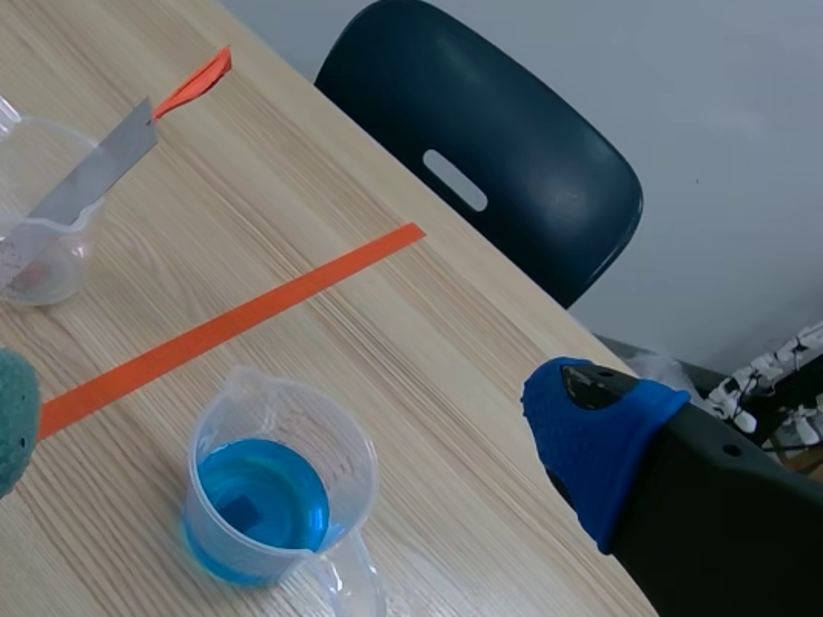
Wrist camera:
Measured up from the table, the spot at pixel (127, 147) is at 11 cm.
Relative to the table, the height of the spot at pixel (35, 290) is 2 cm.
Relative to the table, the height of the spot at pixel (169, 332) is 0 cm.
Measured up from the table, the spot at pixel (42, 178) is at 5 cm.
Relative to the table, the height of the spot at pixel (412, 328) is 0 cm.
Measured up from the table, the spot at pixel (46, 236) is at 8 cm.
